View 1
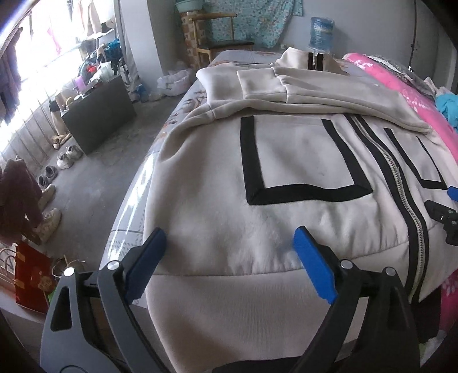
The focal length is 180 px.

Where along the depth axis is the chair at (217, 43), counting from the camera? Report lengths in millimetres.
1129 mm.
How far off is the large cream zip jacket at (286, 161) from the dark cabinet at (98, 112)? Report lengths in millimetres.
Roughly 1380 mm.
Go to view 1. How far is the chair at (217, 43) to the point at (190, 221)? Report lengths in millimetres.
About 1559 mm.
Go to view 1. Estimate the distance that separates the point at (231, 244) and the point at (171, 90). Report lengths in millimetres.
The distance is about 1562 mm.
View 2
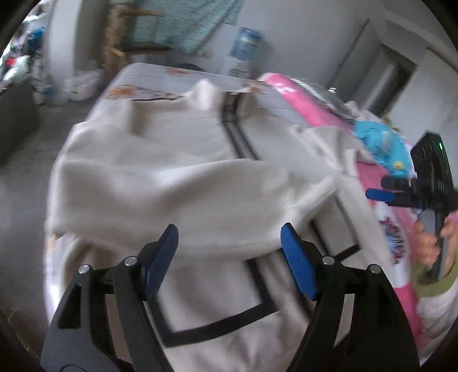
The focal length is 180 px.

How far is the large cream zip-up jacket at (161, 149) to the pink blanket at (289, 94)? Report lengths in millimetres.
Estimated: 658 mm.
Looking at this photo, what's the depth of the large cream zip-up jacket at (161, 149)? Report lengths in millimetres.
I'd estimate 217 mm.
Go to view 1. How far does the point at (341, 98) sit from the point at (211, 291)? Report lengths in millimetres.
Estimated: 287 mm.
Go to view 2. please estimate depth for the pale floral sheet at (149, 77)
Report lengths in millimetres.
Close to 392 mm.
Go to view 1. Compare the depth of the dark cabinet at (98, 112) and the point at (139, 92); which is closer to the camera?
Pretty sure it's the dark cabinet at (98, 112).
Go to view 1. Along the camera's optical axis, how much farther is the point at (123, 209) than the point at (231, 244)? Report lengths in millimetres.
The point at (123, 209) is 41 mm farther back.
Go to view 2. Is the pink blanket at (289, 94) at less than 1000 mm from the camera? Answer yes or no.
yes
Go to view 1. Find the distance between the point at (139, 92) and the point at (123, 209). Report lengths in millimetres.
Best guess: 1668 mm.
